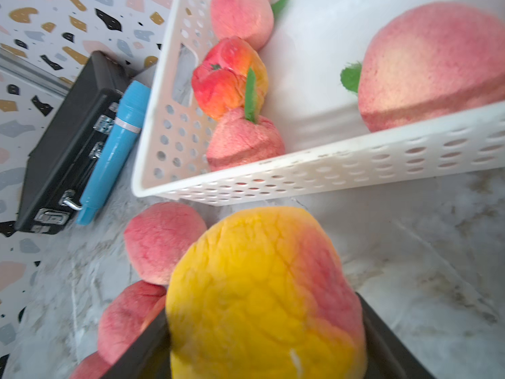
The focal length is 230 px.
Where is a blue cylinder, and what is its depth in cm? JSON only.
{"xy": [131, 110], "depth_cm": 34.6}
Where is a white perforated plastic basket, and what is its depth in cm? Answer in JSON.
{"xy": [363, 163], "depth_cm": 11.9}
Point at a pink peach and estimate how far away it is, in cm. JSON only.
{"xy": [445, 58], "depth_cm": 9.6}
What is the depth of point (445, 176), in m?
0.14
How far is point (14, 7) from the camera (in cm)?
39.6
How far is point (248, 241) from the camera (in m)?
0.07
